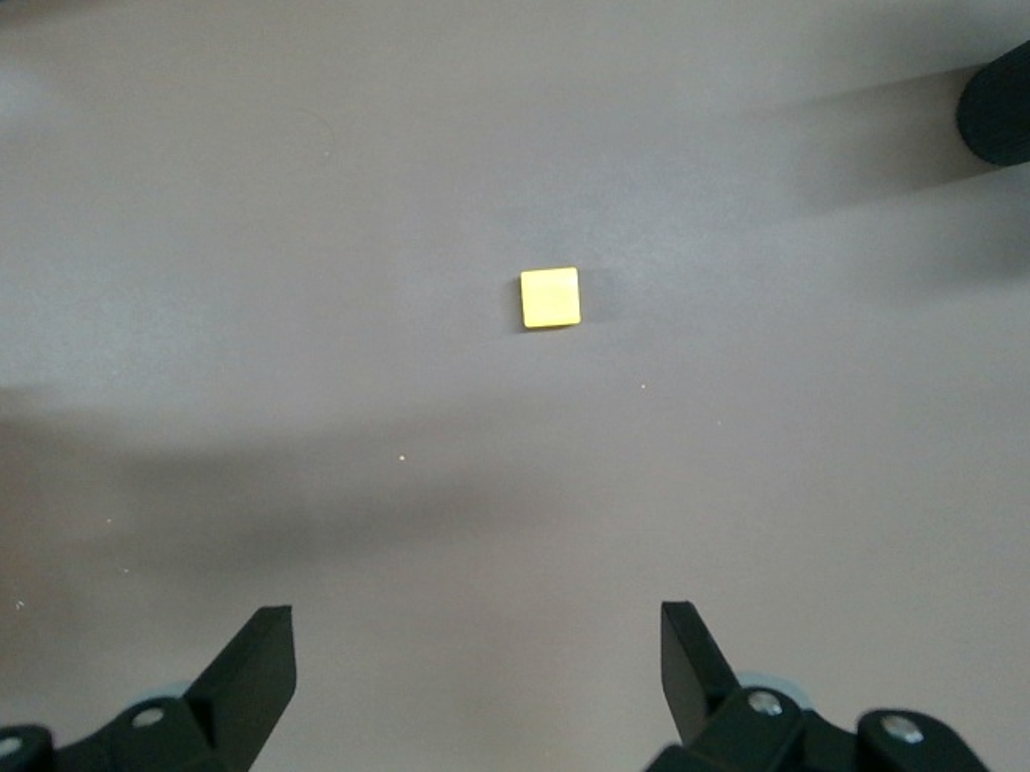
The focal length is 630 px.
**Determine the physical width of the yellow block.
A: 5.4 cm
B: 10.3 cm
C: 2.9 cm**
A

